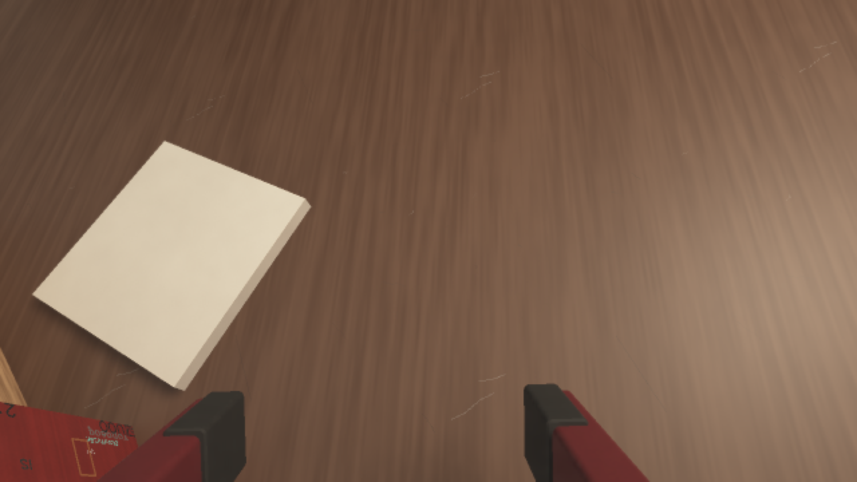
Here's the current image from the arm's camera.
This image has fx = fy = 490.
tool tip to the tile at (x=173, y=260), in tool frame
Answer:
Estimate: 4.3 in left, 1.5 in up and 4.1 in forward.
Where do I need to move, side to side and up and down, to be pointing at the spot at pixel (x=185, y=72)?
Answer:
Move 5.4 in left and 5.9 in up.
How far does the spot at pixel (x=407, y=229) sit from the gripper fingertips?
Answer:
I estimate 4.4 in.
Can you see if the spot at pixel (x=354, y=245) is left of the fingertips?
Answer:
Yes.
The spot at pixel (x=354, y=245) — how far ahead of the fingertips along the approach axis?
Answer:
About 3.9 in.
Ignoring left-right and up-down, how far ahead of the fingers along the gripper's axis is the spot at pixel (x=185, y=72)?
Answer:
7.3 in or so.
